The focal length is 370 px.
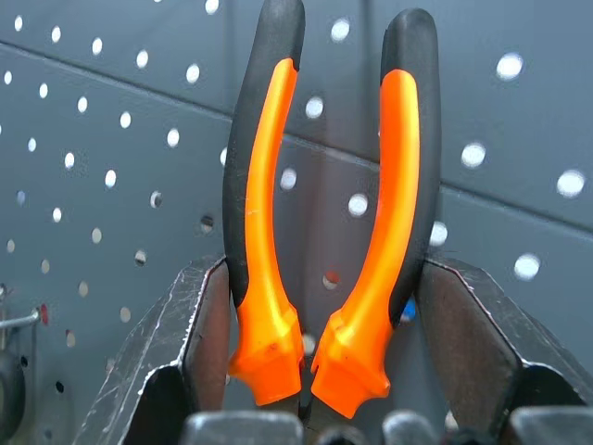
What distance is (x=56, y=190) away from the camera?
0.551 feet

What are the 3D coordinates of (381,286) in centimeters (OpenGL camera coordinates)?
(2.1, -1.5, -8.8)

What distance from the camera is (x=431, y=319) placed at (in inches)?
3.52

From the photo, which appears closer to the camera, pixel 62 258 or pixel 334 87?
pixel 334 87

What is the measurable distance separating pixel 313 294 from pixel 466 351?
0.208 ft

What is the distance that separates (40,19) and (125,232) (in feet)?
0.388

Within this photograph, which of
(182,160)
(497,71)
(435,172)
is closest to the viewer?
(435,172)

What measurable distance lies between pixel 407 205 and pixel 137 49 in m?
0.136

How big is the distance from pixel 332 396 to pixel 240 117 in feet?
0.252

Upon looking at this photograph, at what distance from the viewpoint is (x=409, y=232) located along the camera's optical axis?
0.087 meters

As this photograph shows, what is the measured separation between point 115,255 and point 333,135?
104 millimetres

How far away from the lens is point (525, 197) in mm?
110

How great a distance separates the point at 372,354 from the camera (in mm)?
89

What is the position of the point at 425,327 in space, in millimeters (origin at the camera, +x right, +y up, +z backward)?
(34, -27, -92)

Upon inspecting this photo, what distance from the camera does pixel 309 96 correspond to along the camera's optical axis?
131 millimetres

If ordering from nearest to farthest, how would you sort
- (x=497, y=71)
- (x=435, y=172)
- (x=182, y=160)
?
(x=435, y=172), (x=497, y=71), (x=182, y=160)

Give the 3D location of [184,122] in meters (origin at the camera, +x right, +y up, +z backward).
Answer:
(-0.044, 0.040, -0.147)

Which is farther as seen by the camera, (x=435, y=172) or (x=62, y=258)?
(x=62, y=258)

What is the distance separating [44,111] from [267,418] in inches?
7.34

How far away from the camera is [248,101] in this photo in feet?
0.307

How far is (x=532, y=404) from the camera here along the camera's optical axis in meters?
0.061

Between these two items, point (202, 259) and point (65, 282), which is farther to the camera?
point (65, 282)

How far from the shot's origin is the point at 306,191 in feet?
0.431
